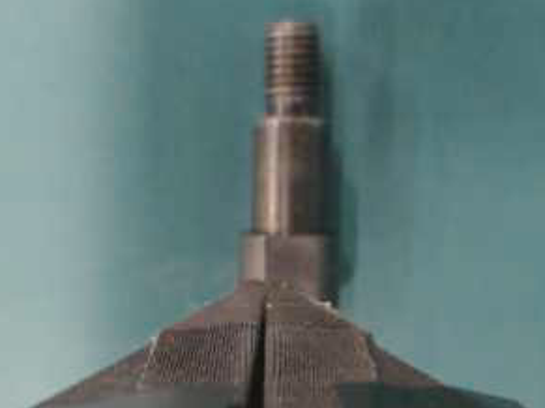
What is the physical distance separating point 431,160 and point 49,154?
67mm

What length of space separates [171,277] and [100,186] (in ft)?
0.07

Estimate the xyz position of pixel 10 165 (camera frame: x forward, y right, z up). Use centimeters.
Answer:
(21.4, -4.6, 0.7)

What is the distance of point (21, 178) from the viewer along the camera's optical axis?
0.21 m

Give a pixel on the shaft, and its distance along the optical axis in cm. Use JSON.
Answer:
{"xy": [289, 169], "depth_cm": 20.1}

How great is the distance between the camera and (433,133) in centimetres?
21.3

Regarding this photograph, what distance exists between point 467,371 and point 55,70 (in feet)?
0.29

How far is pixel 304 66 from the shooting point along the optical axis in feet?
0.66

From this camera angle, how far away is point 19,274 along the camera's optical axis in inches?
8.50

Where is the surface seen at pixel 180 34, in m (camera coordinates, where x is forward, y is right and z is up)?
(0.212, -0.016, 0.029)

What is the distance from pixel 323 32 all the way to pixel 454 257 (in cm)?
4.5

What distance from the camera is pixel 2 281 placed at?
0.22 m

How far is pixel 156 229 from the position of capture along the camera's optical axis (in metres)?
0.21

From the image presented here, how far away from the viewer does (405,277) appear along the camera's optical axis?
21.6 centimetres

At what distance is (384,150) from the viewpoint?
0.21 m
